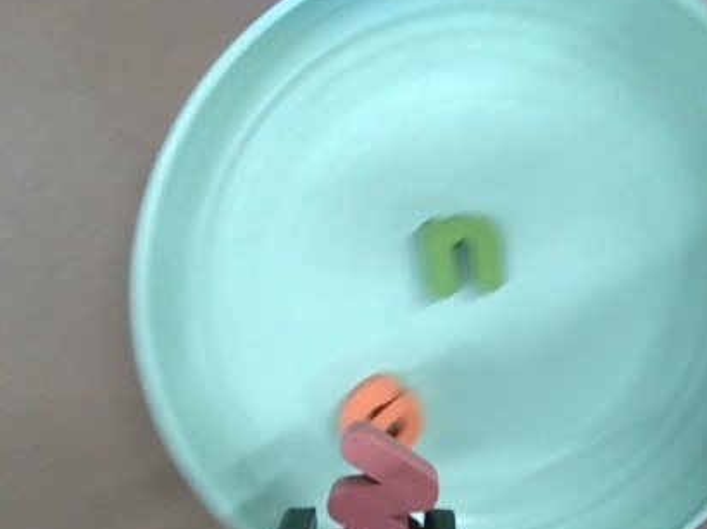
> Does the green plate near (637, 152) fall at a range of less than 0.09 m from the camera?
no
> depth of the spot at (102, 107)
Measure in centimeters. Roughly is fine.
20 cm, roughly.
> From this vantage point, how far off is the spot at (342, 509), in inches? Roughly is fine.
The camera is 6 in from the spot at (342, 509).
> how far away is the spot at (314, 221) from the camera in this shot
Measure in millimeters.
It's roughly 200 mm from the lens.
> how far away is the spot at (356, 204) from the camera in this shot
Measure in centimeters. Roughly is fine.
I'd say 20 cm.
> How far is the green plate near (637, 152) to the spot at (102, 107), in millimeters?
About 157 mm.
